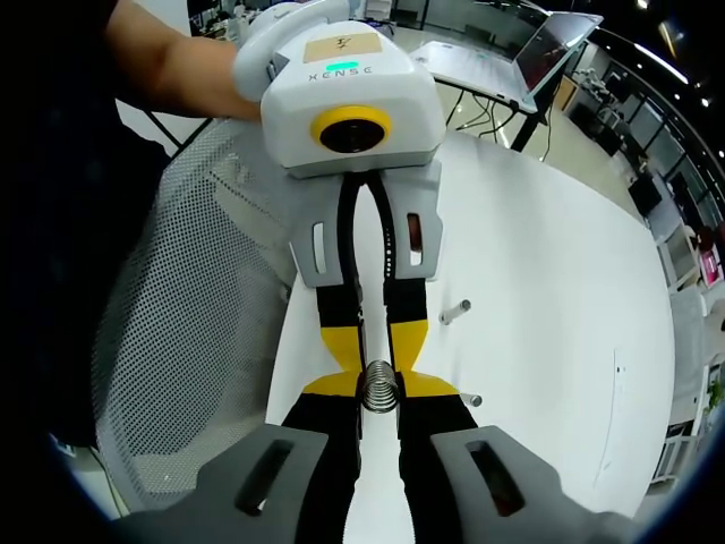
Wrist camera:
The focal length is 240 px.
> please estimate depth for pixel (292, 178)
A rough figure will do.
0.11 metres
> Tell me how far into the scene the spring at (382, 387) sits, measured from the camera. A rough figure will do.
0.10 metres
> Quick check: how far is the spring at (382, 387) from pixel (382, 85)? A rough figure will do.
0.12 metres
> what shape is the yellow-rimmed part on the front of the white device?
round, like a ring
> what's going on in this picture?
two grippers with black and yellow fingertips meet around a metal spring above a white table, with a mesh chair beside it and an office in the background.
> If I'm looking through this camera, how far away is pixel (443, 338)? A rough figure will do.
0.26 metres
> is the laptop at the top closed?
no, it's open.
